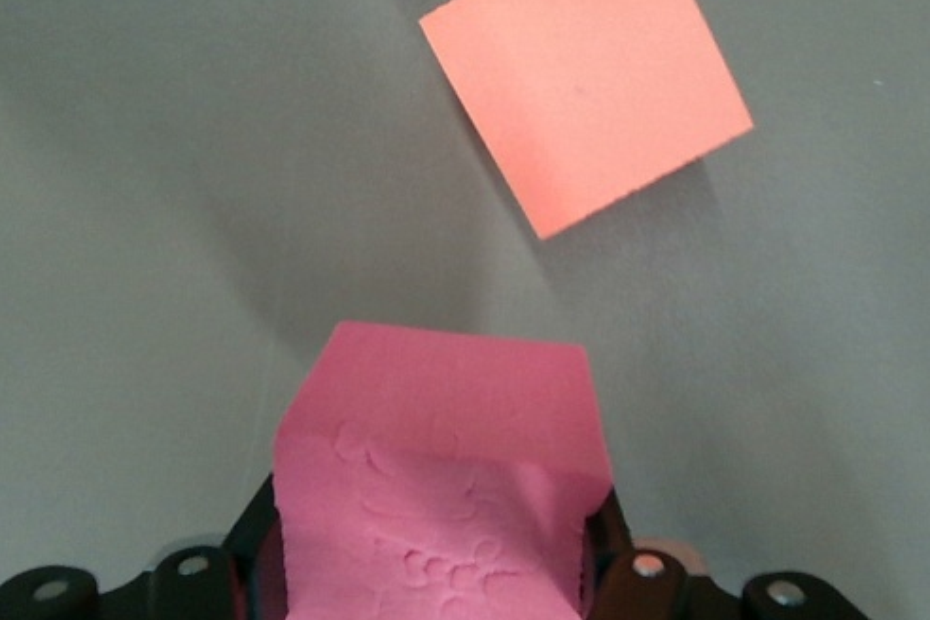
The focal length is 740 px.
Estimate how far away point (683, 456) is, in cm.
26.5
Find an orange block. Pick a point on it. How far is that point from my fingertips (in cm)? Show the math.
Where the fingertips would meet: at (440, 525), depth ≈ 16.4 cm
Orange block: at (583, 61), depth ≈ 17.4 cm
Ahead = object depth - fingertip depth = 17.4 - 16.4 = 1.0 cm
Right of the fingertips ≈ 3.3 cm
Down from the fingertips ≈ -10.7 cm
Distance = sqrt(ahead^2 + right^2 + down^2) = sqrt(1.0^2 + 3.3^2 + (-10.7)^2) = 11.2 cm
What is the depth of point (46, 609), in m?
0.101
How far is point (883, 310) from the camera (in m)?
0.252
